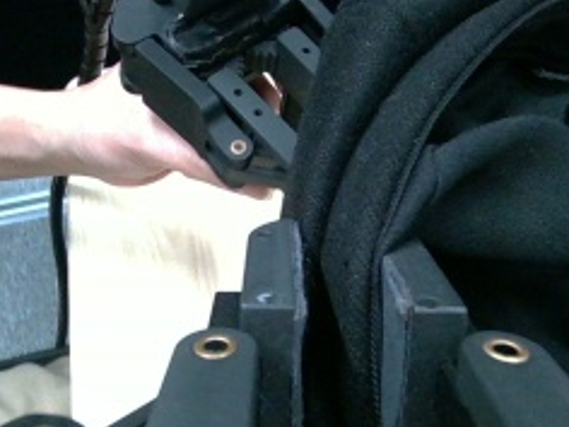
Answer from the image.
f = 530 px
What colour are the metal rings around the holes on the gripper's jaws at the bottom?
They are a gold or brass colour.

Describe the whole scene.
A gripper with two dark jaws reaches in from the bottom, with the edge of a black fabric item between them. At the upper left, a person's hand is next to another dark mechanical device that looks like a gripper. A pale wooden surface is below the hand, and part of a blue-grey floor shows at the left.

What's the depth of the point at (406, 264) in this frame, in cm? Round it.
8 centimeters

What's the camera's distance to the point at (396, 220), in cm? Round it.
8 centimeters

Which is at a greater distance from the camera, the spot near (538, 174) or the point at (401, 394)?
the spot near (538, 174)

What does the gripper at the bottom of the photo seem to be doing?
It seems to be gripping or closing on the edge of a piece of dark fabric.

